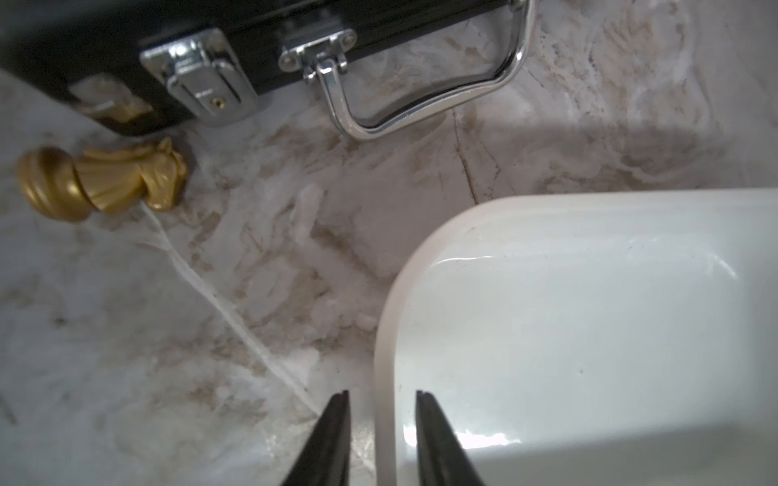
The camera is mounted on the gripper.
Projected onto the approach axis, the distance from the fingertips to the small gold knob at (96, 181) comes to 5.1 cm.
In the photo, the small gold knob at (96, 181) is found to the left of the gripper.
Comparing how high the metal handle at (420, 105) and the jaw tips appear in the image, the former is higher.
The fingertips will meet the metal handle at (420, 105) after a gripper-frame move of 2.0 cm right, 8.8 cm up and 9.9 cm forward.
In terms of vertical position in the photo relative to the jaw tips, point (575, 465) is further down.
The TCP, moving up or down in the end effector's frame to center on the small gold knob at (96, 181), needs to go 6.2 cm up.
